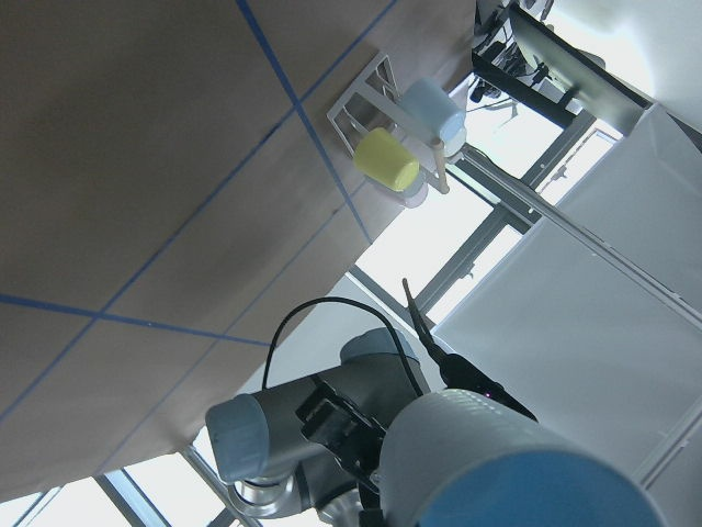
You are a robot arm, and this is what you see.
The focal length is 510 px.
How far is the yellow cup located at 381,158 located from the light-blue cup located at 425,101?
110 mm
